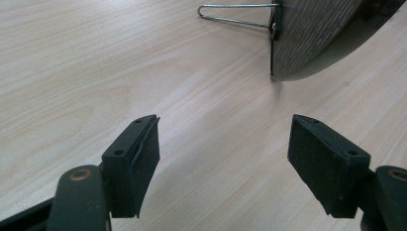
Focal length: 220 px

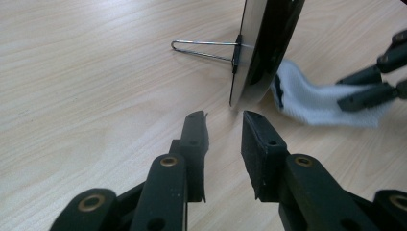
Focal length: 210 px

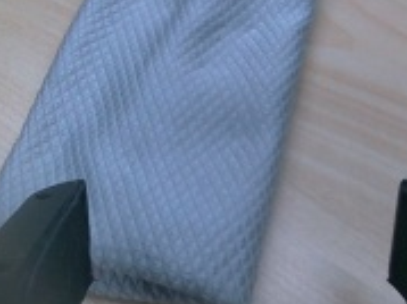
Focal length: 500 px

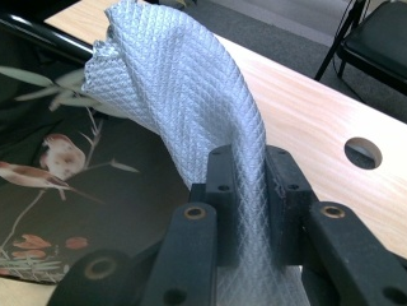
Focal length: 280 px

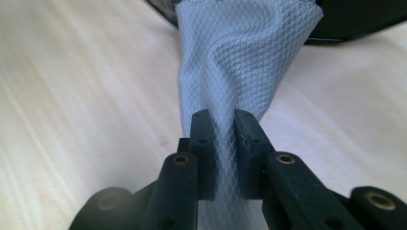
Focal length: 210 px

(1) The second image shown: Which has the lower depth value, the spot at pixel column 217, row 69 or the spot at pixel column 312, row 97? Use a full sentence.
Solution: When the spot at pixel column 217, row 69 and the spot at pixel column 312, row 97 are compared by distance to the camera, the closer is the spot at pixel column 312, row 97.
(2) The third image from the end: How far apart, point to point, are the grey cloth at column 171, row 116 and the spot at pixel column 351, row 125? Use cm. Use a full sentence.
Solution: distance from the grey cloth at column 171, row 116 to the spot at pixel column 351, row 125 is roughly 5.3 cm
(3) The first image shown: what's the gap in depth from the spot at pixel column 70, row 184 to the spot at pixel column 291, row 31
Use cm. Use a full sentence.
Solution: Subtracting the depth of the spot at pixel column 70, row 184 from that of the spot at pixel column 291, row 31 gives 8.2 cm.
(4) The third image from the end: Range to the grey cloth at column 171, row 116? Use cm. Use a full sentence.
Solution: The grey cloth at column 171, row 116 lies at roughly 13.9 cm from the camera.
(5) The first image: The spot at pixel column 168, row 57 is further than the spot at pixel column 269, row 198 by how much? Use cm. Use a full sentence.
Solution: The extra depth of the spot at pixel column 168, row 57 over the spot at pixel column 269, row 198 is 3.1 cm.
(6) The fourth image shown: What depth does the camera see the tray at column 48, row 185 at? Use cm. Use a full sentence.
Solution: In camera coordinates, the tray at column 48, row 185 has a depth of 16.0 cm.
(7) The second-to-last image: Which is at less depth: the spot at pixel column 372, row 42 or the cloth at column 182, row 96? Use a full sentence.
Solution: Looking at the spot at pixel column 372, row 42 and the cloth at column 182, row 96, the camera sits closer to the cloth at column 182, row 96.
